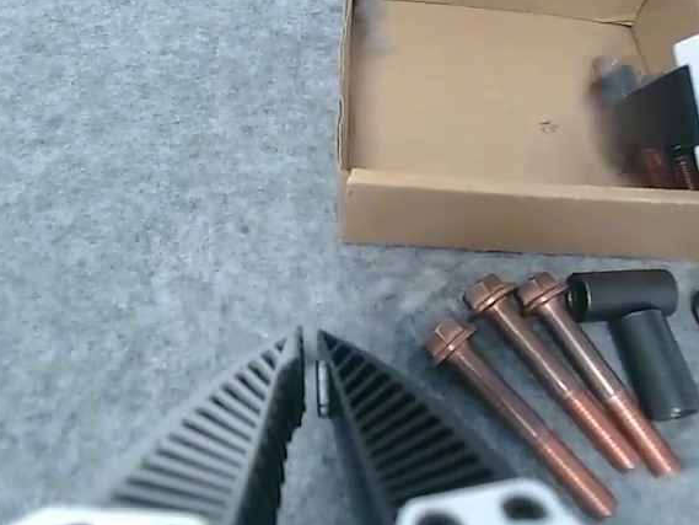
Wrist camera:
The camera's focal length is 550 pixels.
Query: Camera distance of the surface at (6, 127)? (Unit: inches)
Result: The surface at (6, 127) appears at a camera distance of 9.0 in.
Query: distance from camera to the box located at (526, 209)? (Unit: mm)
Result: The box located at (526, 209) has a depth from the camera of 177 mm.
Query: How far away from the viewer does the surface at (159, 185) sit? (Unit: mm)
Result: In this image, the depth of the surface at (159, 185) is roughly 216 mm.
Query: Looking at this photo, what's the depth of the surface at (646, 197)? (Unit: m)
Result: The surface at (646, 197) is at a depth of 0.171 m.
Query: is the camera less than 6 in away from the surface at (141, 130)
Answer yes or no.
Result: no
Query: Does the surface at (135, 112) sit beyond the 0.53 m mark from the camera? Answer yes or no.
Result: no
